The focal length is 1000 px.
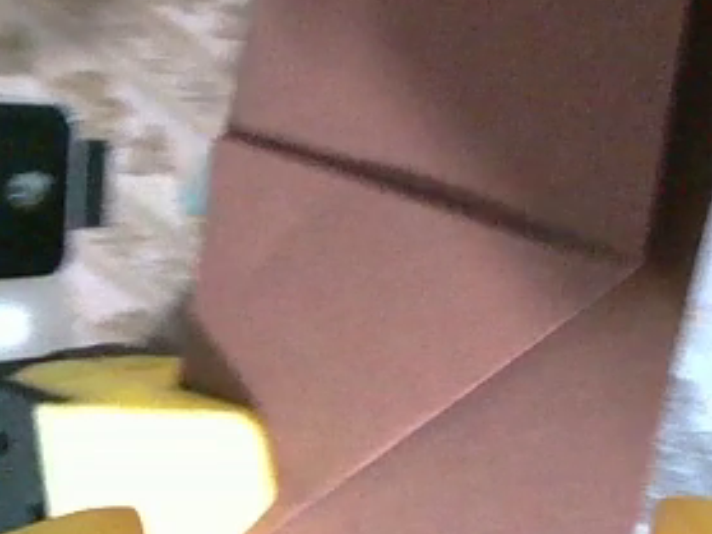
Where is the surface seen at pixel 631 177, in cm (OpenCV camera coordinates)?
(3.2, -1.1, 11.5)

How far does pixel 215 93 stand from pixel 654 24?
30.23 inches

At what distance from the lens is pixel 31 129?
0.753ft

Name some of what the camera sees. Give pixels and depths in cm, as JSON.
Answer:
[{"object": "folded paper", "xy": [509, 200], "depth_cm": 12.9}]

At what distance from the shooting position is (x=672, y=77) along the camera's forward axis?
11.1 centimetres

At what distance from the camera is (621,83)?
0.116 metres

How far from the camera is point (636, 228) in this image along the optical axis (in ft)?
0.377

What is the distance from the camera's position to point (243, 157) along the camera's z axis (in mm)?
172

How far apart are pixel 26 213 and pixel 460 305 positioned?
13.2 centimetres

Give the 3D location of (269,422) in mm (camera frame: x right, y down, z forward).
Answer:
(-14, 26, 171)

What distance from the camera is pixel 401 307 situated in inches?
5.69

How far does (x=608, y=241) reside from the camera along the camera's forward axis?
11.8 centimetres

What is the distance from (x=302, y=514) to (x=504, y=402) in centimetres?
4.8

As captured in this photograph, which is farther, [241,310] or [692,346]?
[692,346]

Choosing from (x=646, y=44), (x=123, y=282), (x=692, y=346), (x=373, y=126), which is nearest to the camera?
(x=646, y=44)

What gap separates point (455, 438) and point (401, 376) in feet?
0.039

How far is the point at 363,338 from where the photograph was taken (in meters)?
0.151

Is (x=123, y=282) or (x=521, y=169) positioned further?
(x=123, y=282)
